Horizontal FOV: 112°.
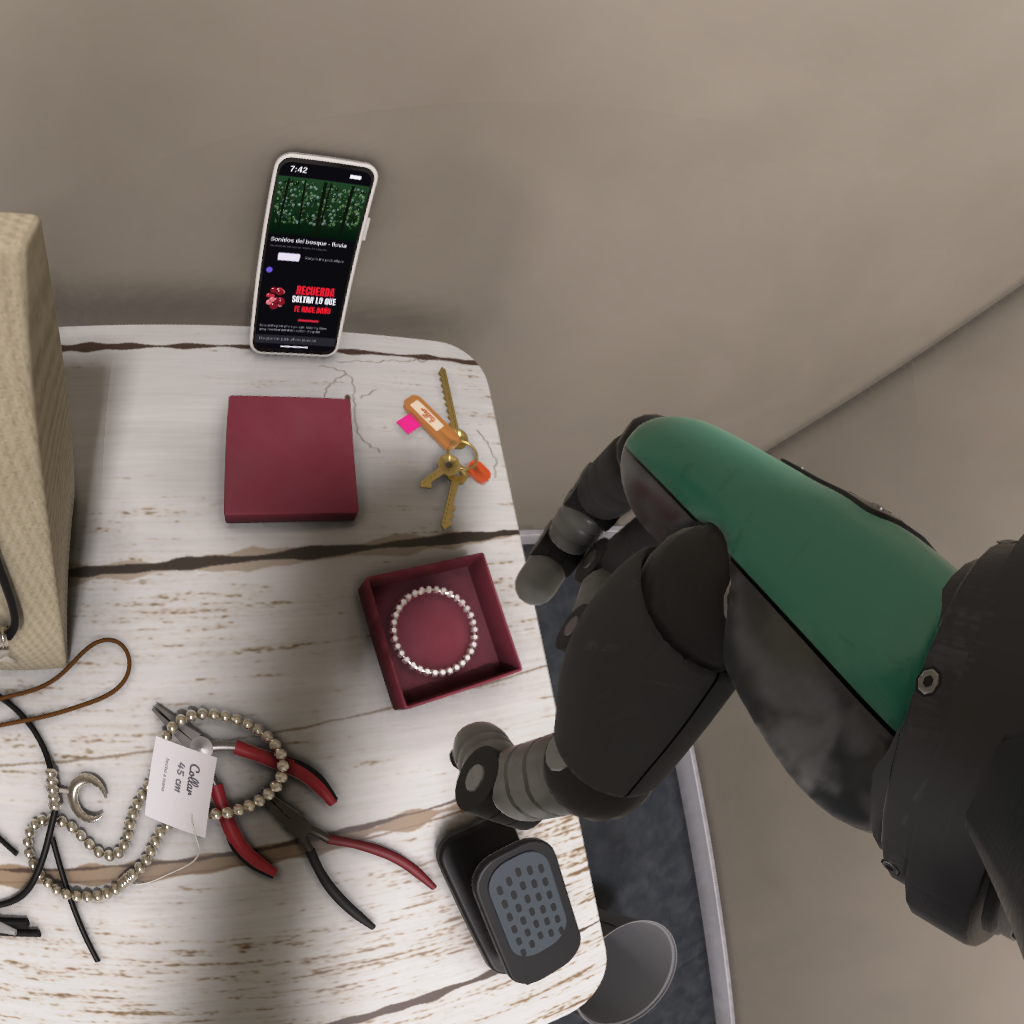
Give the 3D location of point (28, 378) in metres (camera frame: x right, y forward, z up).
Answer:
(-0.168, 0.122, 0.046)

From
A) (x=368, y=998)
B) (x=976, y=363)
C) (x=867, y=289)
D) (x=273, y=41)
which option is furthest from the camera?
(x=976, y=363)

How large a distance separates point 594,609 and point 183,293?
0.43 m

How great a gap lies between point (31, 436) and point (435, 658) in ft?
0.90

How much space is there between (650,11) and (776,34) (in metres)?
0.10

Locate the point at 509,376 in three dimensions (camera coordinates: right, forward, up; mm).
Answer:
(-3, 593, 158)

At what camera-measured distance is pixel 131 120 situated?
19.8 cm

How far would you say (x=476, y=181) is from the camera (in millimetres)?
330

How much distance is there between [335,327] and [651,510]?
1.091 ft

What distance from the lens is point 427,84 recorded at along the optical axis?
246 mm

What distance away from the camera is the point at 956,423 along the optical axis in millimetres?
636

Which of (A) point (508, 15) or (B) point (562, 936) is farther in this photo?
(B) point (562, 936)

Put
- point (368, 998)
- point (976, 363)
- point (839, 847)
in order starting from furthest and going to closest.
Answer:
1. point (839, 847)
2. point (976, 363)
3. point (368, 998)

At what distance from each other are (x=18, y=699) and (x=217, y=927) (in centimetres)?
18.4

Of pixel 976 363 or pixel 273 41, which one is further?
pixel 976 363

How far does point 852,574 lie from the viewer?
6.6cm

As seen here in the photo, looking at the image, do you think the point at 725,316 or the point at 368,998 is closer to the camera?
the point at 368,998

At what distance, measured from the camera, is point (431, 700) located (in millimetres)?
301

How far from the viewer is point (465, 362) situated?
0.46 meters

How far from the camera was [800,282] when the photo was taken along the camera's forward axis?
49.1cm

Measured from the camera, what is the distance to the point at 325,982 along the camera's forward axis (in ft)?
0.72

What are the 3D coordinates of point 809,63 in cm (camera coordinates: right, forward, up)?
(21.6, 23.4, 32.6)

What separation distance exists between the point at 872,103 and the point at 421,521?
1.673 feet
